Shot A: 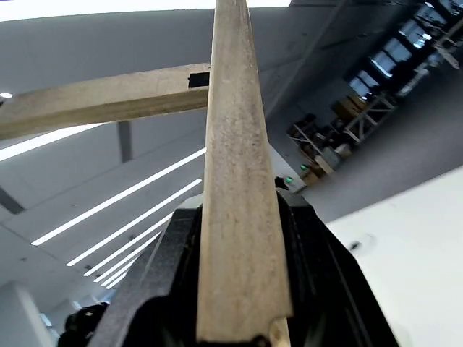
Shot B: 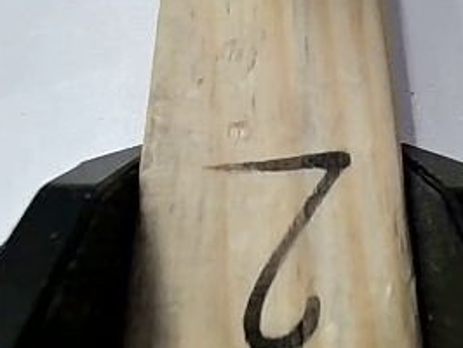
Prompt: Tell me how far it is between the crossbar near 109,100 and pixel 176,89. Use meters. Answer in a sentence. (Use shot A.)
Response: The distance from the crossbar near 109,100 to pixel 176,89 is 0.046 m.

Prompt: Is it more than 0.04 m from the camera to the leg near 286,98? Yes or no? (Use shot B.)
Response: Yes.

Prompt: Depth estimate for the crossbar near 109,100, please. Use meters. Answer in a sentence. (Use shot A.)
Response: Along the camera's viewing axis, the crossbar near 109,100 is 0.146 m out.

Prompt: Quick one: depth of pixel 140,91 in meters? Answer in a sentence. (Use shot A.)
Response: Measured from the camera, pixel 140,91 is 0.146 m away.

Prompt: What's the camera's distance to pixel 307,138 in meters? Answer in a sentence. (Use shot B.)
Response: The z-distance from the camera to pixel 307,138 is 0.083 m.

